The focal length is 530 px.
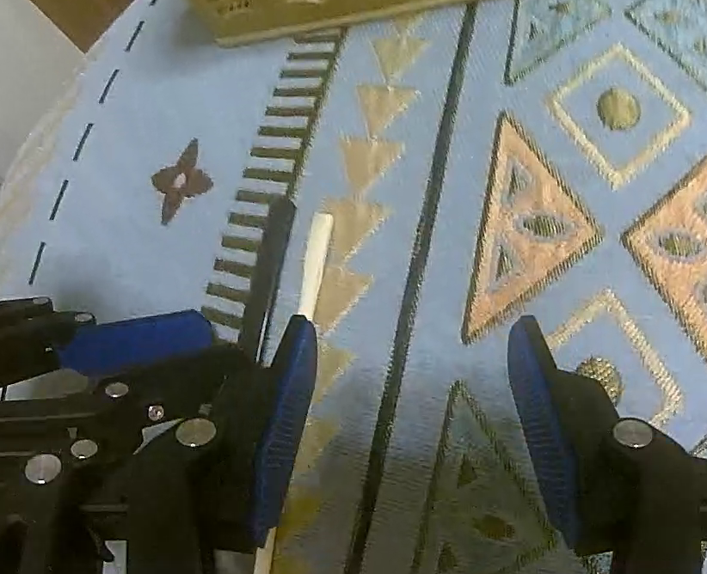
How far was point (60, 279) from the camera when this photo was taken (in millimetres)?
265

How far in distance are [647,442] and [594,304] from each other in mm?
92

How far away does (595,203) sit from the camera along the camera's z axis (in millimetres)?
166

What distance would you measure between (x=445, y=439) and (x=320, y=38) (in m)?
0.190

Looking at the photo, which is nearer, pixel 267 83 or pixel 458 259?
pixel 458 259

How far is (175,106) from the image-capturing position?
0.867 feet

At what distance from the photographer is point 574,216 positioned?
0.549ft

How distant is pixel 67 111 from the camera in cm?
31.6

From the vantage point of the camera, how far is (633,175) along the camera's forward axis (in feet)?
0.533

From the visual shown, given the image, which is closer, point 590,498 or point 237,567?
point 590,498

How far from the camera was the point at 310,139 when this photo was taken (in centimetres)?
22.0

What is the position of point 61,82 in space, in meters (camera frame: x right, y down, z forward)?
(-0.480, -0.304, 0.712)

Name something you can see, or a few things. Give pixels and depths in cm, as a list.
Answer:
- chopstick (316,260): 20.3 cm

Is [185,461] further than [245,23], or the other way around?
[245,23]

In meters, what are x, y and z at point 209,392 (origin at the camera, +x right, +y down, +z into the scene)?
(-0.046, 0.034, 0.164)

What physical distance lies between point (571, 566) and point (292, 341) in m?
0.114

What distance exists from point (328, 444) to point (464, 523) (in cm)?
5.4

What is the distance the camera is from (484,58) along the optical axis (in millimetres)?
198
